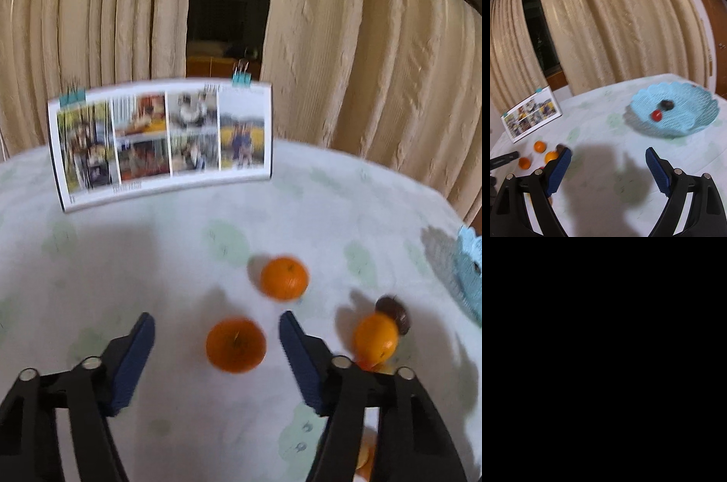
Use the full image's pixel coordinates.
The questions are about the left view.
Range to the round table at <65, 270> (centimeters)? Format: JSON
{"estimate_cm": 19.7}
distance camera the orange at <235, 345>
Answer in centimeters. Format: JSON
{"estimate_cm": 13.6}
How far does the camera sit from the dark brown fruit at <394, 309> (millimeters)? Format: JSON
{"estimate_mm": 156}
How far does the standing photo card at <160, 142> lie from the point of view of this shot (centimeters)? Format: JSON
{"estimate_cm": 26.0}
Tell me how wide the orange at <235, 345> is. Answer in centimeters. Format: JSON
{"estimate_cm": 3.9}
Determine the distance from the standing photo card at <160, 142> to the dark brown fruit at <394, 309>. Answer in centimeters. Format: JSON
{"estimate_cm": 30.2}
